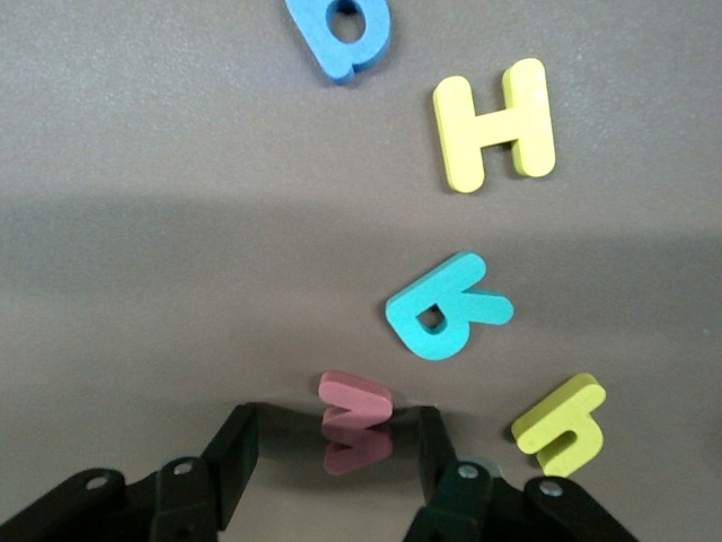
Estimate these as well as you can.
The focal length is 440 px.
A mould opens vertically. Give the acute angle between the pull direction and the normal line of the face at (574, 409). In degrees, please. Approx. 2°
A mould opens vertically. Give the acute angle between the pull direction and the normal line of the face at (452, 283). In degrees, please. Approx. 1°
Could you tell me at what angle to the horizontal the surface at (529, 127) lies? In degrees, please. Approx. 1°
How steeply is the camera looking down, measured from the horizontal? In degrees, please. Approx. 77°
